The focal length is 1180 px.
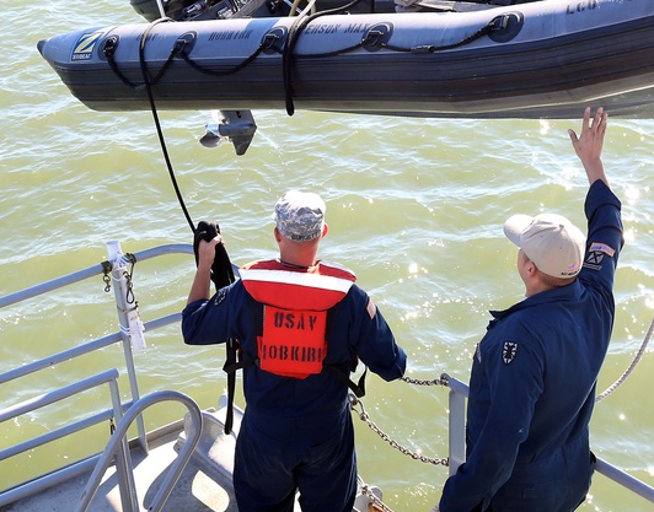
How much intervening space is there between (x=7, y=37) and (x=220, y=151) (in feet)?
10.4

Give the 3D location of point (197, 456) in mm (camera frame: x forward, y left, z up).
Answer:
(4687, 503, -779)

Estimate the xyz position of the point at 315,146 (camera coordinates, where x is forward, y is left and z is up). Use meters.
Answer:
(9.89, 0.10, 0.92)

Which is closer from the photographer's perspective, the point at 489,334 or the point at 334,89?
the point at 489,334

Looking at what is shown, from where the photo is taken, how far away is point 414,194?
29.9ft

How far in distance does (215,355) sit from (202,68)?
8.75 feet

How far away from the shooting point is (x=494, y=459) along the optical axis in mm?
2831

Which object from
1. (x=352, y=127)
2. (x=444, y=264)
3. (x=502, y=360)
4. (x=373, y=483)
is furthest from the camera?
(x=352, y=127)

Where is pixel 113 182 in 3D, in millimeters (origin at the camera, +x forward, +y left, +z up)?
(9575, 1707, 594)

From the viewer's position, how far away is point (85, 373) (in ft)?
24.9

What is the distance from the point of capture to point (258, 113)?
10230 mm

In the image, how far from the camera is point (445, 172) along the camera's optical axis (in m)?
9.42

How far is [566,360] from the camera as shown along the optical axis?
2899 mm

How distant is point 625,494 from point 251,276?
3.73 metres

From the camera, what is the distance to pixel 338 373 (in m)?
3.36

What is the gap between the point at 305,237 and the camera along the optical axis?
3241 mm

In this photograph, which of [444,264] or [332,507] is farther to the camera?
[444,264]

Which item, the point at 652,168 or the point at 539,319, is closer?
the point at 539,319

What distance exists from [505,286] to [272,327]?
4853 mm

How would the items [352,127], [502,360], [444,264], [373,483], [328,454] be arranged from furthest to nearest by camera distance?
1. [352,127]
2. [444,264]
3. [373,483]
4. [328,454]
5. [502,360]

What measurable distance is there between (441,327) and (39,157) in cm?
404

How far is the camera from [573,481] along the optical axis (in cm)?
313

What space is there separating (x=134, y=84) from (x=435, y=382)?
8.54 feet
